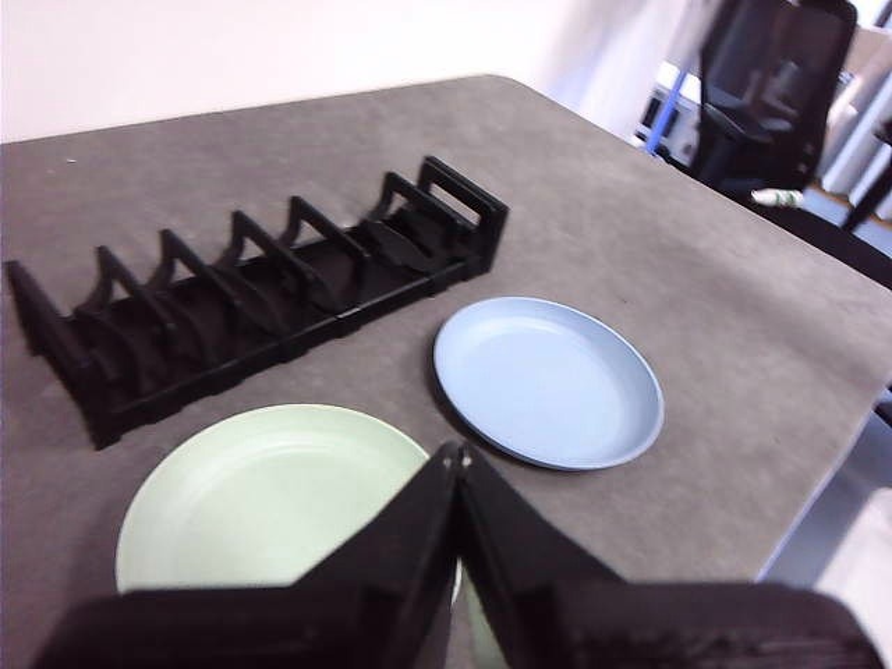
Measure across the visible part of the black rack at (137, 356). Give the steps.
Actual size ≈ 40.2 cm
Edges: (47, 356), (498, 243)
Size in the image = √((498 − 47)² + (356 − 243)²) = 465 px
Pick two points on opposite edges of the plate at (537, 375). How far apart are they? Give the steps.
Actual size ≈ 20.0 cm
Edges: (441, 330), (655, 437)
Size in the image = √((655 − 441)² + (437 − 330)²) = 239 px
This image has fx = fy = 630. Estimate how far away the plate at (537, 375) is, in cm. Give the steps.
Depth = focal length × actual size ÷ size in the image = 630 × 20.0 ÷ 239 = 52.7 cm
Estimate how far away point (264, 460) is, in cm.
43.6
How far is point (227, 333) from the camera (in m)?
0.50
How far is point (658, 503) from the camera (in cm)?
49.0
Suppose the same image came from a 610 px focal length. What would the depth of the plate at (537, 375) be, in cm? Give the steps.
Depth = focal length × actual size ÷ size in the image = 610 × 20.0 ÷ 239 = 51.0 cm
